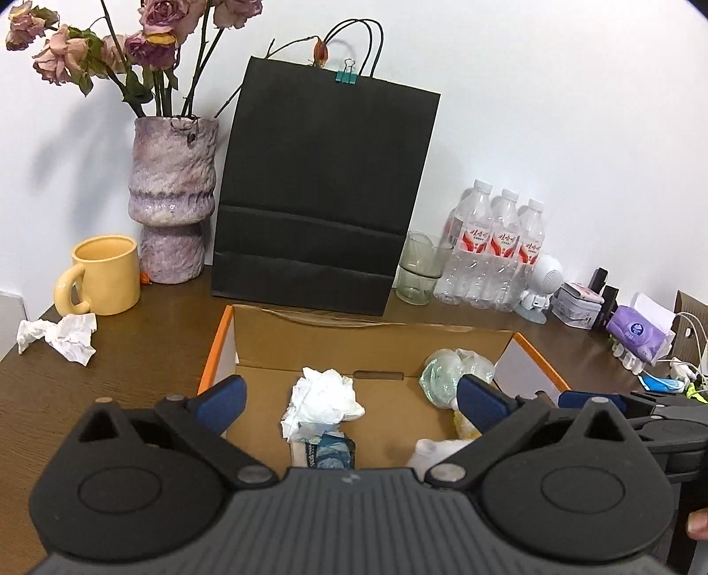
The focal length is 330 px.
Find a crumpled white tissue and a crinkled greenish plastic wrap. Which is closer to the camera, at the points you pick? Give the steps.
Crumpled white tissue: pixel (323, 398), depth ≈ 27.2 cm
Crinkled greenish plastic wrap: pixel (442, 376), depth ≈ 31.8 cm
Depths: 27.2 < 31.8
Closer: crumpled white tissue
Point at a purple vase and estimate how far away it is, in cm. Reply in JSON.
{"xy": [172, 199], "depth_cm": 37.0}
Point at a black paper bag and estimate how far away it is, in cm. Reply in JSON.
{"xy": [318, 194], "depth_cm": 40.7}
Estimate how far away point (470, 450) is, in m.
0.07
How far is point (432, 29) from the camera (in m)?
0.40
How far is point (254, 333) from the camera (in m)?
0.31
